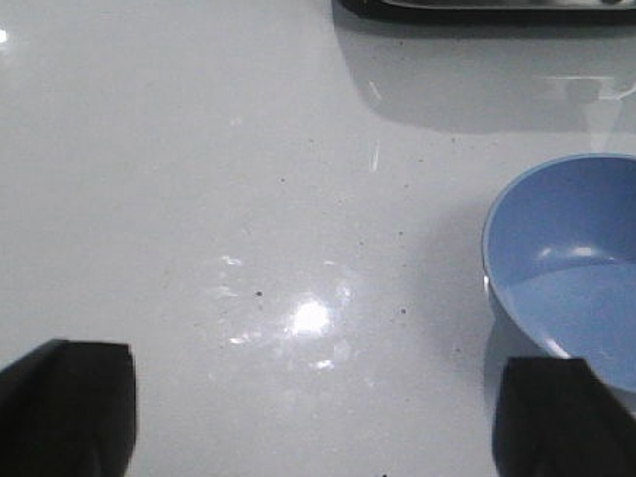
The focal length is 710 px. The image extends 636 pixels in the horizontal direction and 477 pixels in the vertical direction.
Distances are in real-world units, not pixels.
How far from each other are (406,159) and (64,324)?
0.221m

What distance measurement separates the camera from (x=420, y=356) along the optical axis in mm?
362

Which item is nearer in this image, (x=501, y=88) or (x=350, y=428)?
(x=350, y=428)

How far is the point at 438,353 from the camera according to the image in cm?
36.2

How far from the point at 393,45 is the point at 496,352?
25.0cm

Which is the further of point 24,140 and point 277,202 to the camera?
point 24,140

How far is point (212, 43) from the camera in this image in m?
0.522

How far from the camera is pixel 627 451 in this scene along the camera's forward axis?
0.282 feet

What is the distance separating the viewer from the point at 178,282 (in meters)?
0.394

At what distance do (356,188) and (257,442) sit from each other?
166 millimetres

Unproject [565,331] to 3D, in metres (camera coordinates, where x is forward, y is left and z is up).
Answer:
(0.366, -0.126, -0.048)

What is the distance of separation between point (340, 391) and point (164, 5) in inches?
13.70

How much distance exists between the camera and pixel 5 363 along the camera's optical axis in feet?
1.203

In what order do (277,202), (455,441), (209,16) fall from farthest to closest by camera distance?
(209,16) > (277,202) > (455,441)

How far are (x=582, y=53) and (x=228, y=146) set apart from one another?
0.844 feet

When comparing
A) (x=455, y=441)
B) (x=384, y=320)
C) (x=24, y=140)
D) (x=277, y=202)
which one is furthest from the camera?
(x=24, y=140)

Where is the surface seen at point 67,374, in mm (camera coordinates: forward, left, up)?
(101, 35, -19)

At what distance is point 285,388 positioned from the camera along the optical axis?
0.352m

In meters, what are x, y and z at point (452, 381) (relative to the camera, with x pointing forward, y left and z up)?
(0.353, -0.067, -0.070)

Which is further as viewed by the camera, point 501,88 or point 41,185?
point 501,88

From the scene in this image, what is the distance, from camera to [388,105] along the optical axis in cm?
47.5

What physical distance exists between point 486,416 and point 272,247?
0.148 meters

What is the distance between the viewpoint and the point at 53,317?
0.382 m
